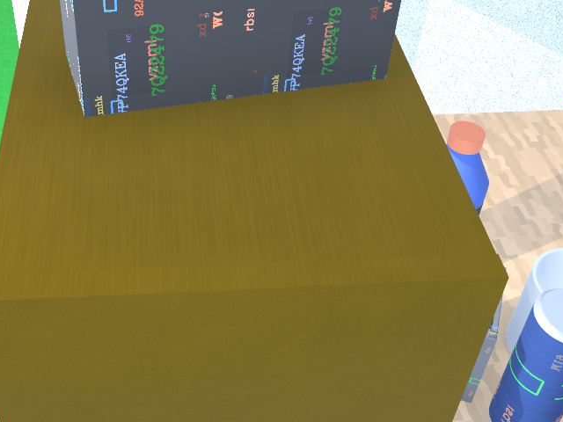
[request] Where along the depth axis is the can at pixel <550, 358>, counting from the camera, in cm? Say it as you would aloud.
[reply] fifty-six centimetres
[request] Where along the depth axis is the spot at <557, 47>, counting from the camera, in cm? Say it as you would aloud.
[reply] one hundred ten centimetres
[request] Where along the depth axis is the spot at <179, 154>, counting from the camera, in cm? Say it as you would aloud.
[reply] thirty-eight centimetres
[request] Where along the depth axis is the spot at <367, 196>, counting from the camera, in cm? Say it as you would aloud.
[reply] thirty-seven centimetres
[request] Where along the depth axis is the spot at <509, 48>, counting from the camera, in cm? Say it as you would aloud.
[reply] one hundred nine centimetres
